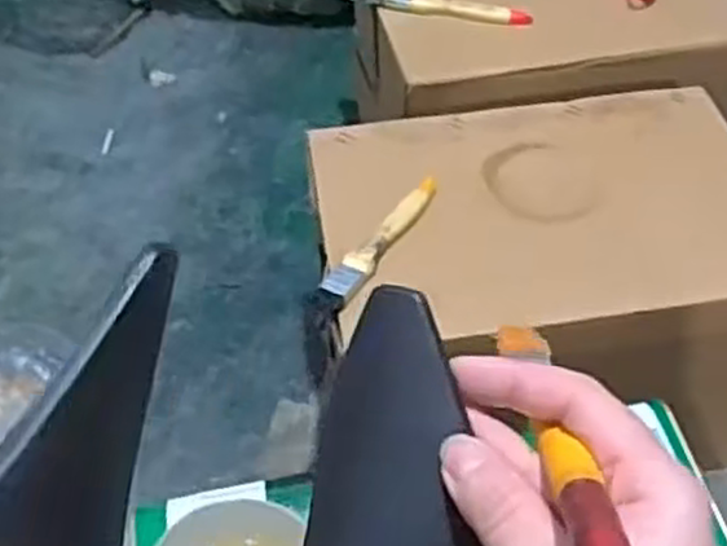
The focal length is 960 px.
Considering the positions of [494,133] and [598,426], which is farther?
[494,133]

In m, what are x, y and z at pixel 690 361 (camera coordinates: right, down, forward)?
(0.245, 0.066, 0.705)

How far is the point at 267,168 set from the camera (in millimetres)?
1127

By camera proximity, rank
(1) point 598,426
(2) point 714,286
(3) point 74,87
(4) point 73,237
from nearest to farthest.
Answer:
(1) point 598,426 → (2) point 714,286 → (4) point 73,237 → (3) point 74,87

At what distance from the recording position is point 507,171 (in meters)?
0.772

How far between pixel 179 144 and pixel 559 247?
1.936 feet

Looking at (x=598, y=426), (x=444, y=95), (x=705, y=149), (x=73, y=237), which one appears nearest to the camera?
(x=598, y=426)

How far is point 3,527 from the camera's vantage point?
9.37 inches

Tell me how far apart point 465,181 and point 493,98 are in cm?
12.9

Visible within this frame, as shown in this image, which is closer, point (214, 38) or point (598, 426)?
point (598, 426)

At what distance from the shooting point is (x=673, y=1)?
900 millimetres

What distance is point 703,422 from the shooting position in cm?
76.0

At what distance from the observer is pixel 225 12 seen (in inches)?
52.66

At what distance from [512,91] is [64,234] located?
1.766ft

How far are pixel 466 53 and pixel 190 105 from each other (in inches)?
17.93

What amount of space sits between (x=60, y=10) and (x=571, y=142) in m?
0.864

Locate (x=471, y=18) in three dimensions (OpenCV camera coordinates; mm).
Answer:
(102, -238, 899)

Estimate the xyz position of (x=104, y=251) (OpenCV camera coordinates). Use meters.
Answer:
(-0.278, -0.023, 1.072)

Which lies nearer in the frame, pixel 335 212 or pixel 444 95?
pixel 335 212

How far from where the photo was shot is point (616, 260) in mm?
705

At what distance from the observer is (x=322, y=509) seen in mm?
308

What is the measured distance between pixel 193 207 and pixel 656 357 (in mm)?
577

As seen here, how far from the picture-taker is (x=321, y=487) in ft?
1.014
